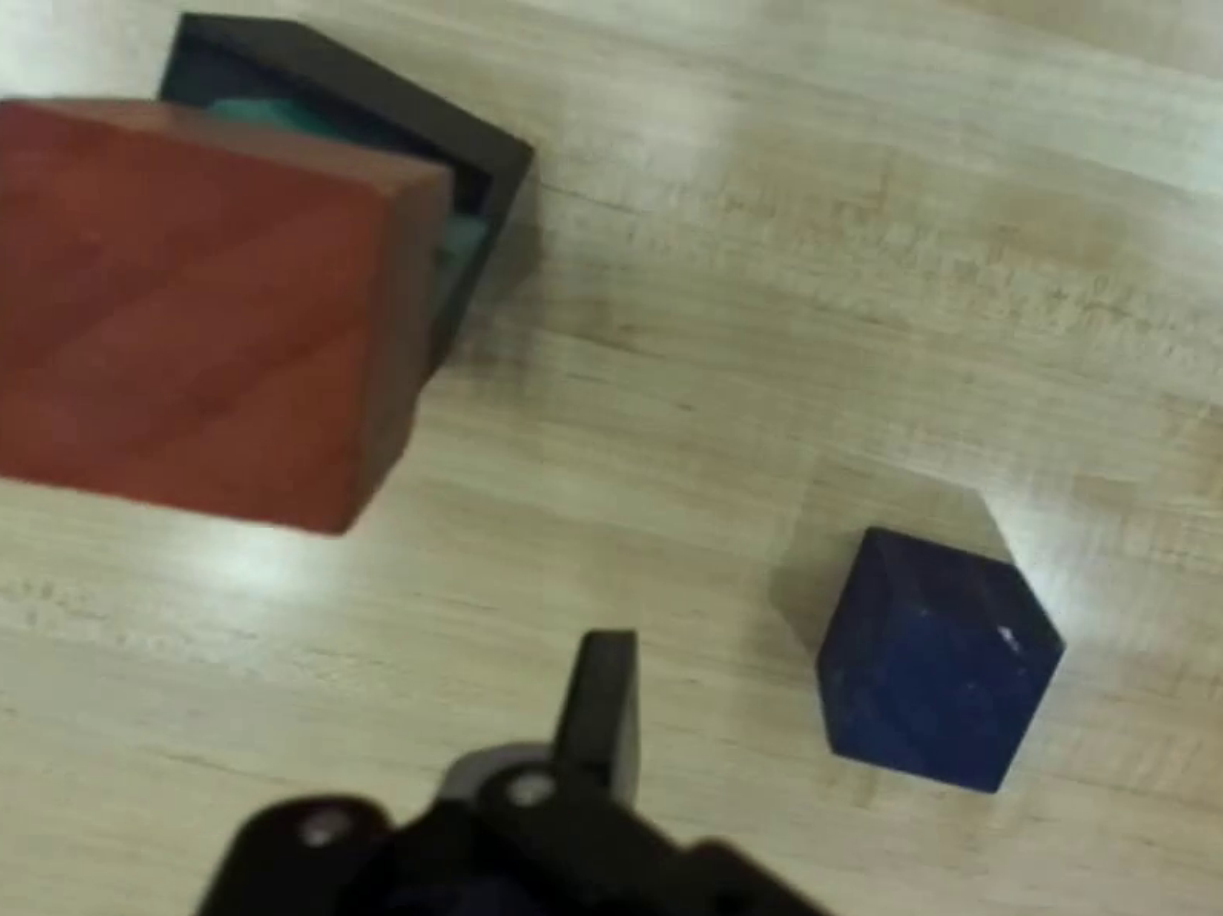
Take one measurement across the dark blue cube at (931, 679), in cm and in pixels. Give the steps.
True size: about 6.8 cm
Edges: (904, 772), (970, 553)
Size in pixels = sqrt((970 - 904)^2 + (772 - 553)^2) = 229 px
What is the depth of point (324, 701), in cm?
35.9
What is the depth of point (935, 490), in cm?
33.2
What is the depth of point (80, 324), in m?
0.148
